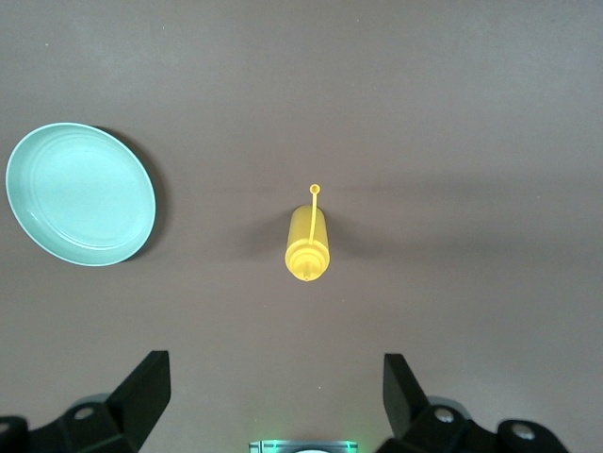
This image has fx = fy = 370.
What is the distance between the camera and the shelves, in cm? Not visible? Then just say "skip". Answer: skip
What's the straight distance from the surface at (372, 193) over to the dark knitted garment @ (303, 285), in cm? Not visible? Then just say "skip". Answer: skip
Is the distance from the camera to the surface at (199, 336) smaller than the distance from the camera to the yellow squeeze bottle? Write 1 for yes and 0 for no. Not visible? Then just say "skip". Answer: 0
Locate the mint-green plate and estimate the distance from the camera (cm). Not visible? Then just say "skip". Answer: (81, 194), 50.6 centimeters
